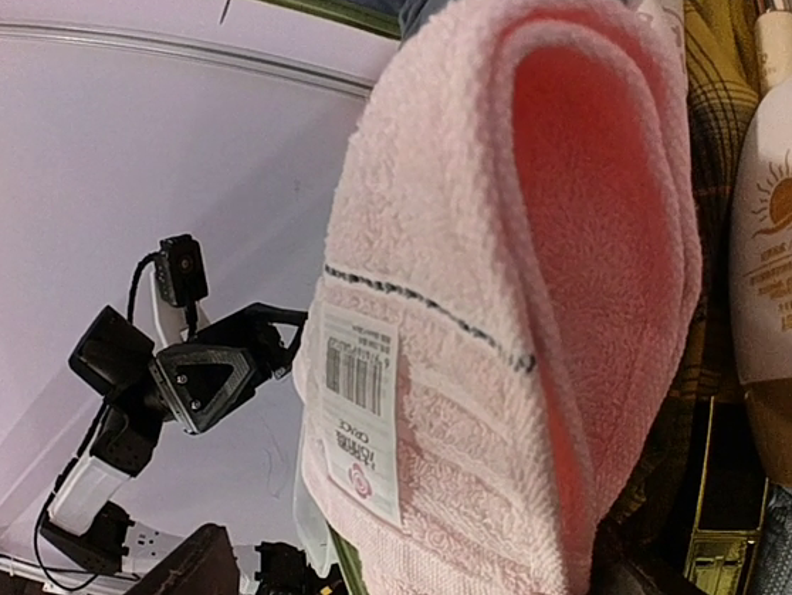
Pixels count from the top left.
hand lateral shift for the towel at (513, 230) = Right: 1.1 cm.
